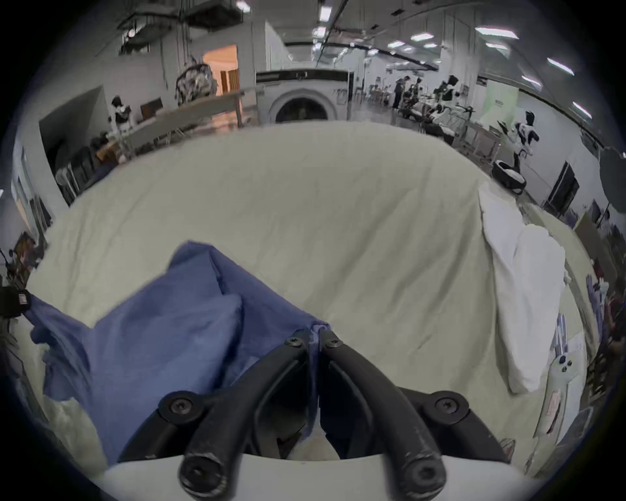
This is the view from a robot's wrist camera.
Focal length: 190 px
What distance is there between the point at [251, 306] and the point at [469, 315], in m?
Just about 0.221 m.

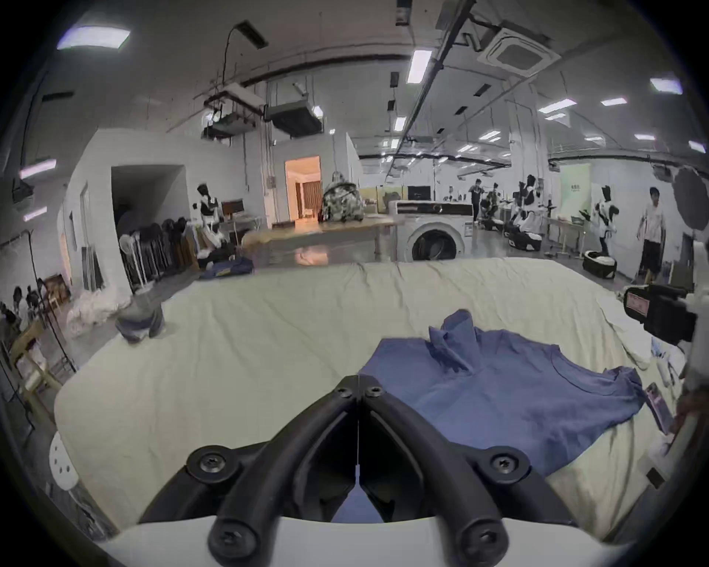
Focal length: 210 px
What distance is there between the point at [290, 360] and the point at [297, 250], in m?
Just about 0.762 m.

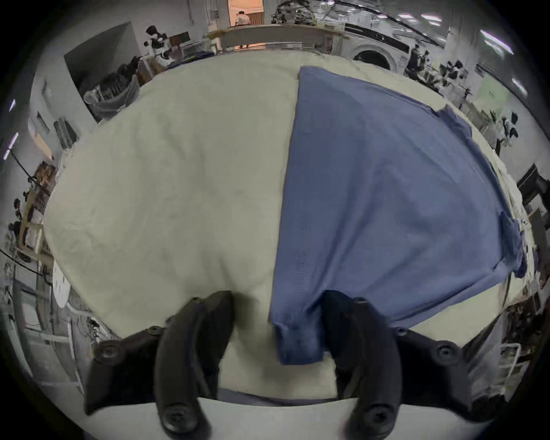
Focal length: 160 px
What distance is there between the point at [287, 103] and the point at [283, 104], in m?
Just about 0.006 m.

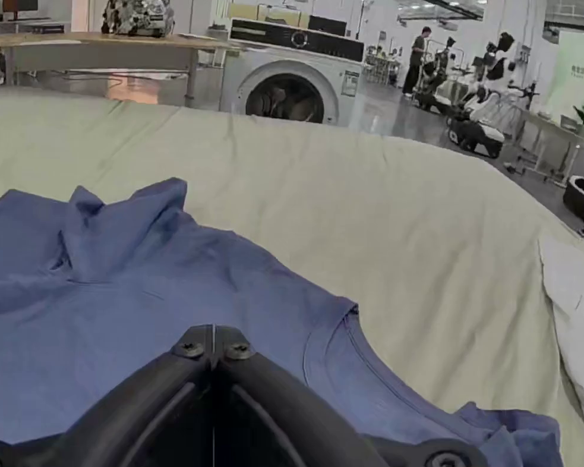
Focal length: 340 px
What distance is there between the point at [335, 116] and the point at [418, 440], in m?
Just about 1.392 m.

